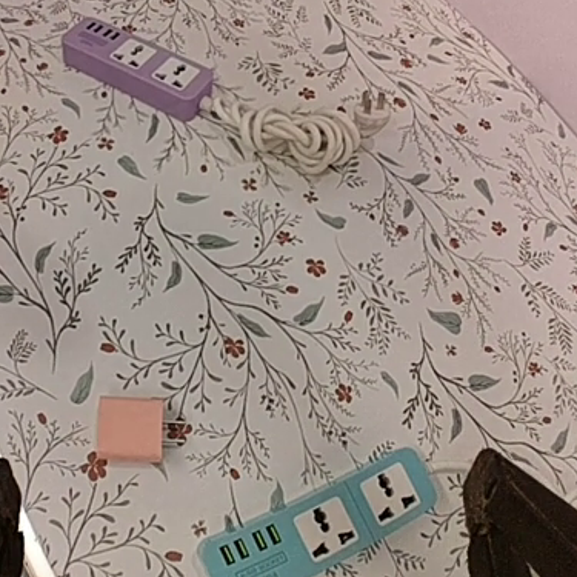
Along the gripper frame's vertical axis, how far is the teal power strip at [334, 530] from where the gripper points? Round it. down: 21 cm
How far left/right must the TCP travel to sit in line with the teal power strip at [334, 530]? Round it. right: 6 cm
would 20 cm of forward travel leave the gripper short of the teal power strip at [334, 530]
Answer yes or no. no
